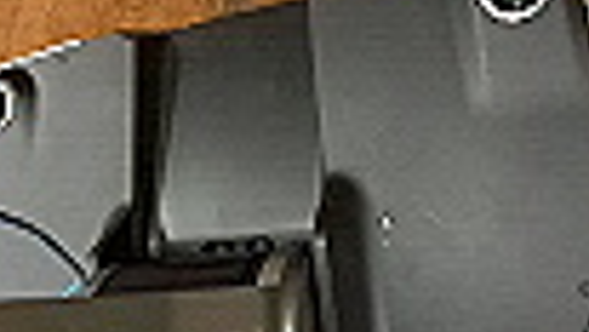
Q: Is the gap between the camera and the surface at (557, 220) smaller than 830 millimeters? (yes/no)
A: Yes.
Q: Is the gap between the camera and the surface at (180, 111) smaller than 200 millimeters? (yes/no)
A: No.
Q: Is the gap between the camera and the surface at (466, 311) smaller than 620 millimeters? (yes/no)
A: Yes.
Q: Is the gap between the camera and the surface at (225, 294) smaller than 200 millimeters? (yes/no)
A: No.
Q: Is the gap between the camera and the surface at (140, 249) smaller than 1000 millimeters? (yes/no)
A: Yes.
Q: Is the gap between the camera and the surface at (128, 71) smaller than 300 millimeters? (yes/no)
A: No.
